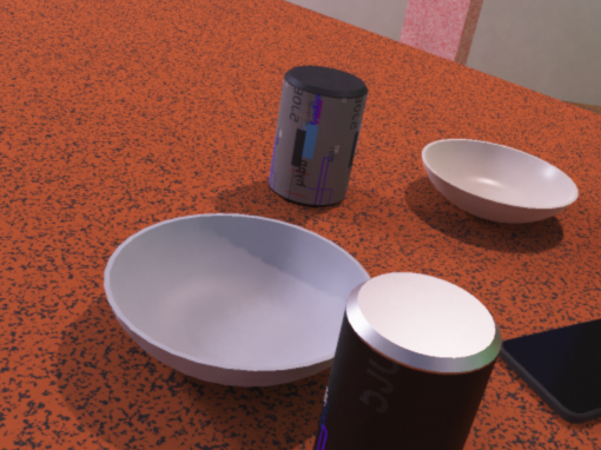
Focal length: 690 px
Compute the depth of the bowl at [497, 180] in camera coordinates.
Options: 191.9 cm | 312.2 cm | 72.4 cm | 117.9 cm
72.4 cm
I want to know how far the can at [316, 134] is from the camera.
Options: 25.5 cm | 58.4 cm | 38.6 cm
58.4 cm
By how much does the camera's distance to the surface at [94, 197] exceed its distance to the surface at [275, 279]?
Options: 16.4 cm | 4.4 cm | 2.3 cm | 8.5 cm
8.5 cm
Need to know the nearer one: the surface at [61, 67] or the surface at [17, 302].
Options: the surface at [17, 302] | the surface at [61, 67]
the surface at [17, 302]
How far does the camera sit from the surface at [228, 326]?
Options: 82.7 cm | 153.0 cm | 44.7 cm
44.7 cm
